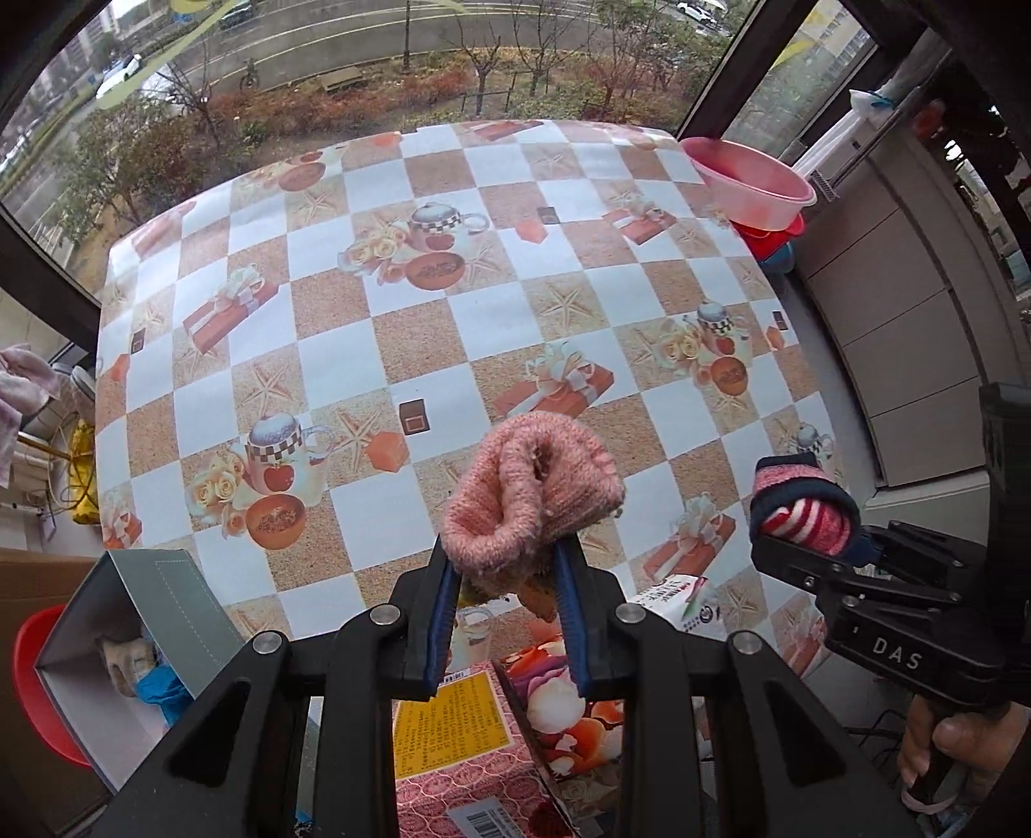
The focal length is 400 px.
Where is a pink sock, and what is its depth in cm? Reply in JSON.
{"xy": [529, 497], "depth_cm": 9.7}
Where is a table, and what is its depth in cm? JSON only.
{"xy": [452, 336], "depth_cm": 31.1}
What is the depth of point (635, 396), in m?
0.325
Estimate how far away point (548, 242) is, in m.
0.347
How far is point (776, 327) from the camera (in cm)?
37.6
